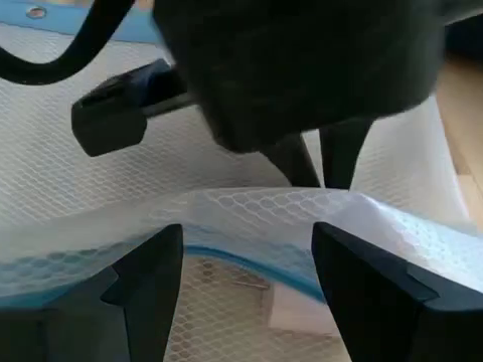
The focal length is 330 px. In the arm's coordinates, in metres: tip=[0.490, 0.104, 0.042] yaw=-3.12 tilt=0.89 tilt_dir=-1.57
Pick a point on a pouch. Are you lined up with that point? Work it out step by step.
Pouch: pixel (244, 213)
Going straight down, the gripper lands at: (238, 278)
Gap right in the picture ≈ 0.000 m
Gap up in the picture ≈ 0.018 m
Picture right, in the arm's axes = (cos(yaw), sin(yaw)) = (cos(-3.12), sin(-3.12)) = (-1.000, -0.022)
Picture up, in the arm's axes = (-sin(yaw), cos(yaw)) = (0.022, -1.000)
Move = gap right × picture right + gap up × picture up = 0.000 × (-1.000, -0.022) + 0.018 × (0.022, -1.000) = (0.000, -0.018) m
Target = tip + move = (0.490, 0.104) + (0.000, -0.018) = (0.490, 0.086) m
Distance to move = √(0.000² + (-0.018)²) = 0.018 m
Lined up (within 0.02 m)? 0.018 < 0.02, so yes
